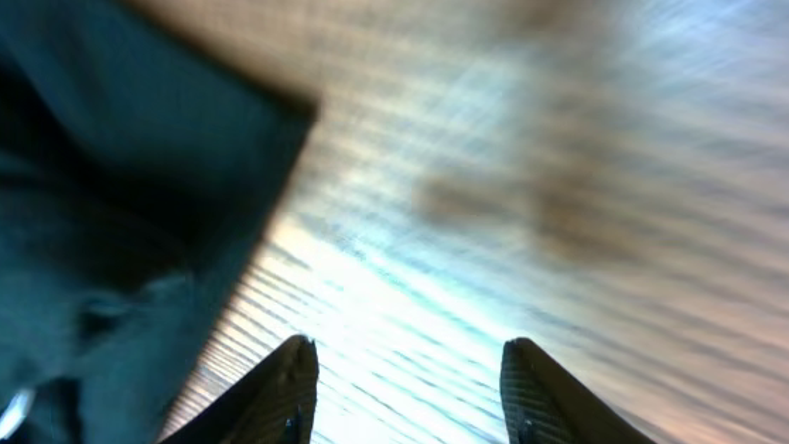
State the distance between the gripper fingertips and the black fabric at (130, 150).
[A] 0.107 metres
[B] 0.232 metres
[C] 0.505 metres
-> [A]
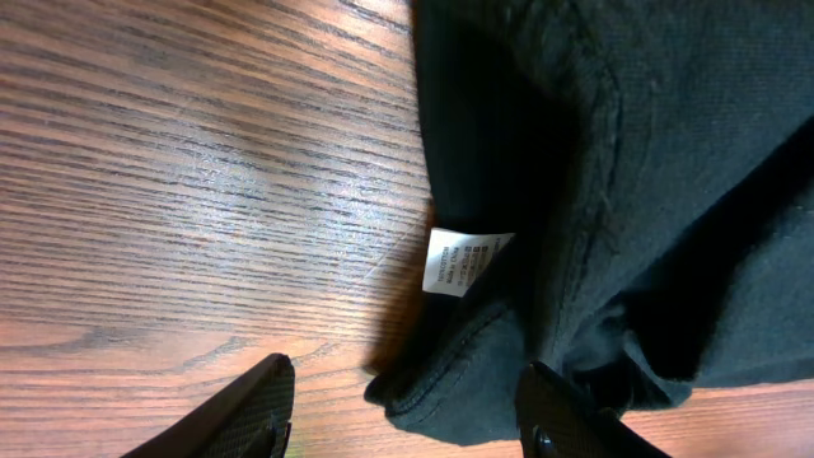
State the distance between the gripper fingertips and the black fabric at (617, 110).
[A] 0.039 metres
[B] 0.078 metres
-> [B]
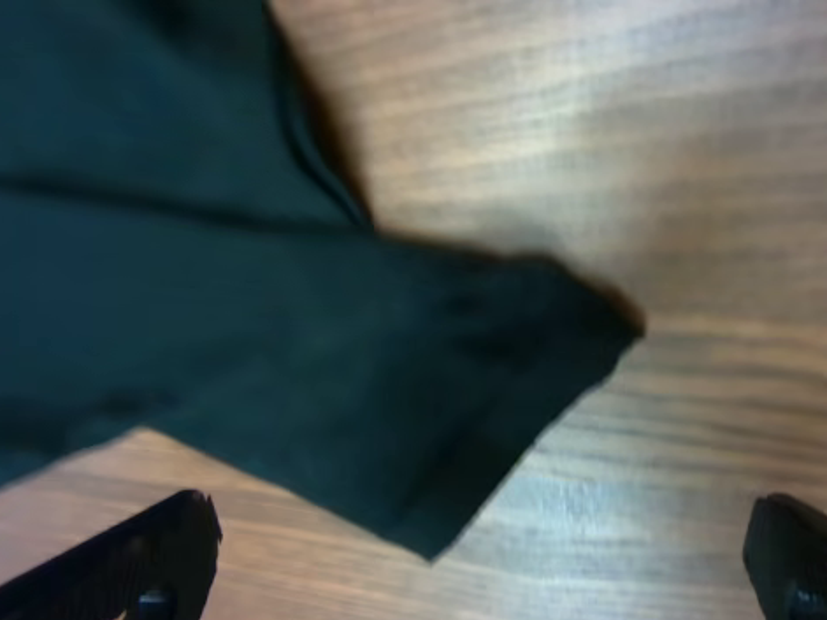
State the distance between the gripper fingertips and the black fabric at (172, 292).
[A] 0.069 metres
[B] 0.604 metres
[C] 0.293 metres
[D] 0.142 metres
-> [D]
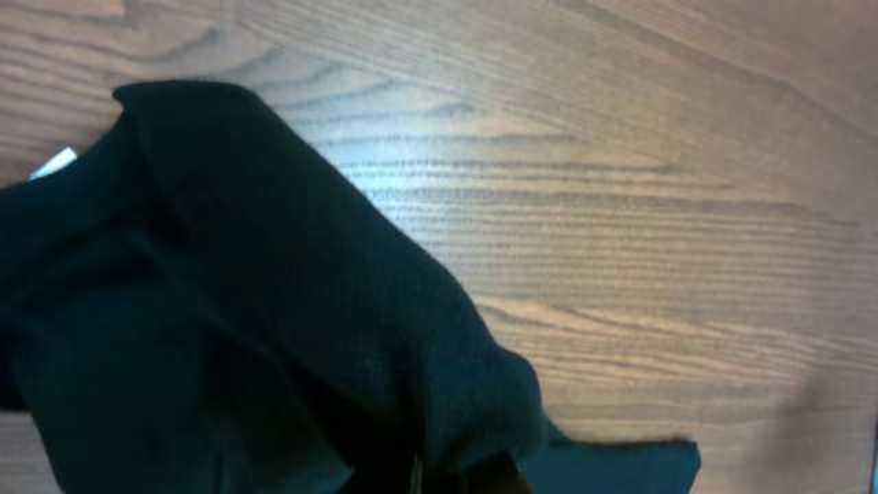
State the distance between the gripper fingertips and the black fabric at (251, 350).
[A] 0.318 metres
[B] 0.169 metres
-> [B]
